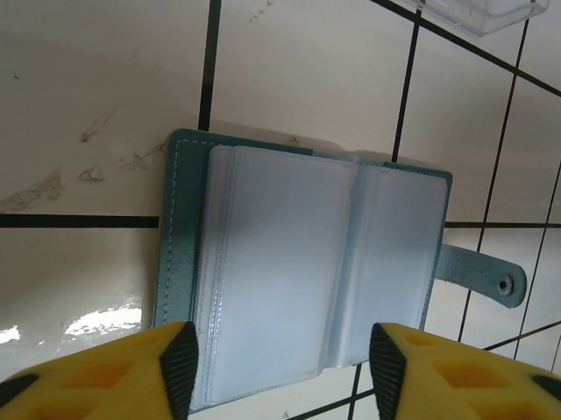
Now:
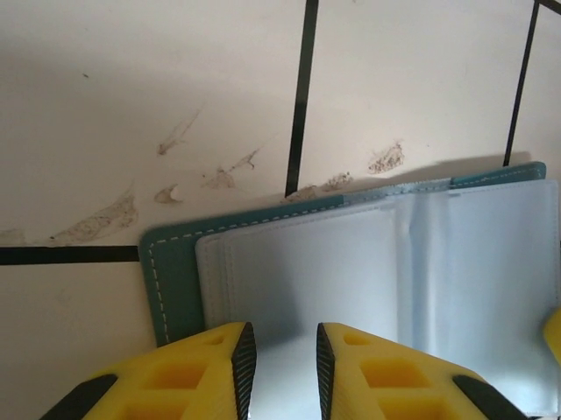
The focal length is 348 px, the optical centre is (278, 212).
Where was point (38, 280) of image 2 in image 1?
out of view
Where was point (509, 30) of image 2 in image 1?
[393, 47]
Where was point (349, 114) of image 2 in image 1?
[249, 112]
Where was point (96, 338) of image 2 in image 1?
[29, 289]
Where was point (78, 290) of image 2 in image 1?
[12, 250]
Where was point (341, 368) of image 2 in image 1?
on the gripper
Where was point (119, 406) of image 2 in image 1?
on the gripper
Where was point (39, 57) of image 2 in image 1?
out of view
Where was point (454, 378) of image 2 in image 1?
on the gripper
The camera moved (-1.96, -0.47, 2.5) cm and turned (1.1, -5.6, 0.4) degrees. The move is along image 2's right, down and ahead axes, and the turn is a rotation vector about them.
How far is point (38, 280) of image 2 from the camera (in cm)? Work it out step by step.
In image 1: out of view, so can't triangulate
Depth by eye ≈ 7.5 cm
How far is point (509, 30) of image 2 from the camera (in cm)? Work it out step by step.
In image 1: (393, 47)
Lens distortion: small
Corrected for the turn = (393, 47) rotated by (-1.1, 5.6, -0.4) degrees = (430, 48)
Shift in x = 430 - 509 = -79 px
Pixels from centre = 430 - 278 = 152 px
Depth = (focal length · move right - pixels from centre · move ahead) / shift = (348 · (-1.96) - 152 · 2.5) / (-79) = (-682.08 - 380) / (-79) = -1062.08 / (-79) = 13.4 cm
